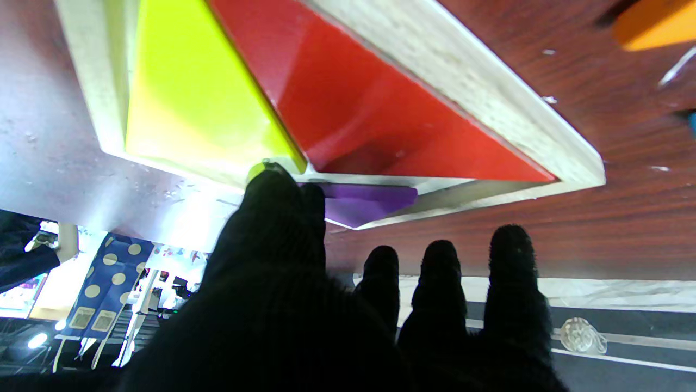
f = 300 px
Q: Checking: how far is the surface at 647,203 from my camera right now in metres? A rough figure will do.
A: approx. 0.15 metres
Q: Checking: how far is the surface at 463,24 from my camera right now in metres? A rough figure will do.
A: approx. 0.07 metres
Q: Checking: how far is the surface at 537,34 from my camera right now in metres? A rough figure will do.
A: approx. 0.07 metres
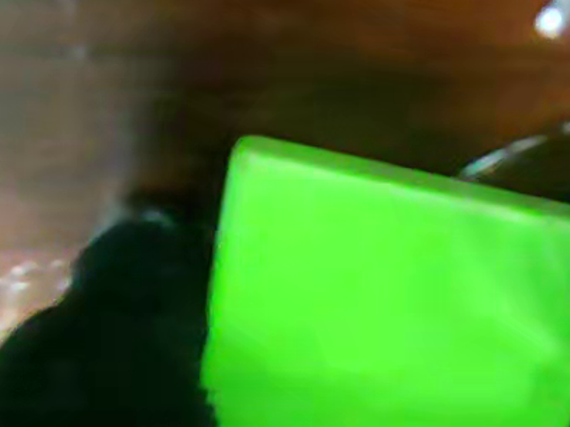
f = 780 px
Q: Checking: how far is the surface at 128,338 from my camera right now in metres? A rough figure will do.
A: approx. 0.08 metres
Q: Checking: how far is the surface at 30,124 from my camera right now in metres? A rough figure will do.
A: approx. 0.09 metres
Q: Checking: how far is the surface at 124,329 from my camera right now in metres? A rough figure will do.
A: approx. 0.08 metres
